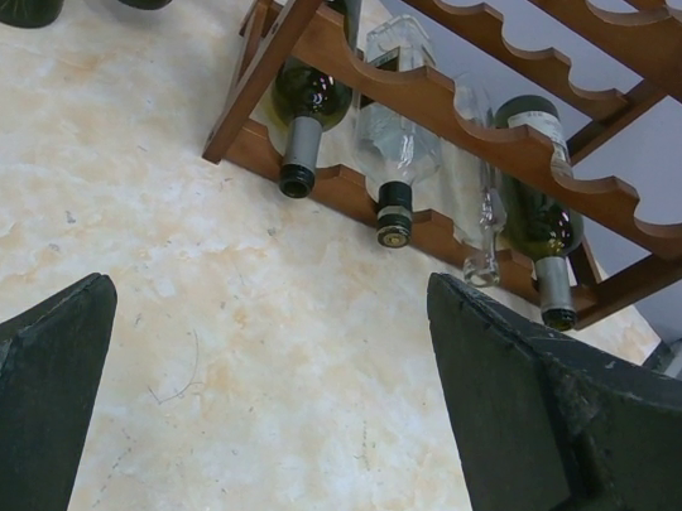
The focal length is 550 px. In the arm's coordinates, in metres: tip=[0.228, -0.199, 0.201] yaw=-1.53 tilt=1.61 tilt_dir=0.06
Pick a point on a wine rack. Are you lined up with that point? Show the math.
Wine rack: pixel (667, 41)
Where the gripper would land, going straight down: (99, 481)
Error right in the image ≈ 0.248 m
Error up in the image ≈ 0.224 m
Image right, in the arm's axes = (cos(yaw), sin(yaw)) = (cos(-1.53), sin(-1.53)) = (0.041, -0.999)
Image up, in the arm's axes = (-sin(yaw), cos(yaw)) = (0.999, 0.041)
Move = error right × image right + error up × image up = 0.248 × (0.041, -0.999) + 0.224 × (0.999, 0.041) = (0.234, -0.239) m
Goal = tip + move = (0.228, -0.199) + (0.234, -0.239) = (0.462, -0.438) m
Length of the move = √(0.234² + (-0.239)²) = 0.334 m
Lined up (within 0.02 m)? 0.334 ≥ 0.02, so no
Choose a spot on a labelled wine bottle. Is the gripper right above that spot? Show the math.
Labelled wine bottle: pixel (310, 96)
Where the gripper would land, going straight down: (99, 481)
Error right in the image ≈ 0.103 m
Error up in the image ≈ 0.311 m
Image right, in the arm's axes = (cos(yaw), sin(yaw)) = (cos(-1.53), sin(-1.53)) = (0.041, -0.999)
Image up, in the arm's axes = (-sin(yaw), cos(yaw)) = (0.999, 0.041)
Move = error right × image right + error up × image up = 0.103 × (0.041, -0.999) + 0.311 × (0.999, 0.041) = (0.315, -0.090) m
Goal = tip + move = (0.228, -0.199) + (0.315, -0.090) = (0.543, -0.289) m
Length of the move = √(0.315² + (-0.090)²) = 0.328 m
Lined up (within 0.02 m)? 0.328 ≥ 0.02, so no
